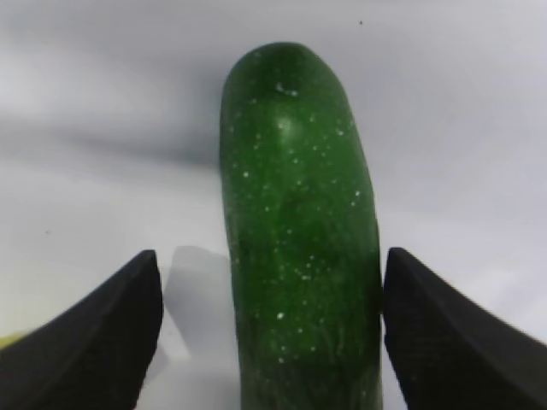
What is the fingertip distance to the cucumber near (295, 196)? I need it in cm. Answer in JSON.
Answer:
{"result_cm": 3.3}
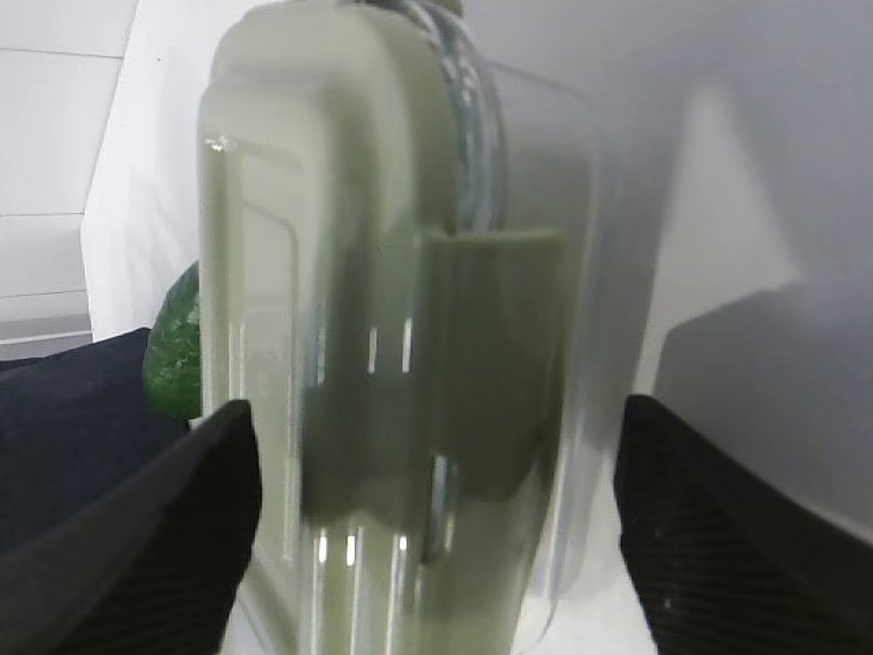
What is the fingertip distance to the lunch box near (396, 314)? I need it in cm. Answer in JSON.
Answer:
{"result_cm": 3.4}
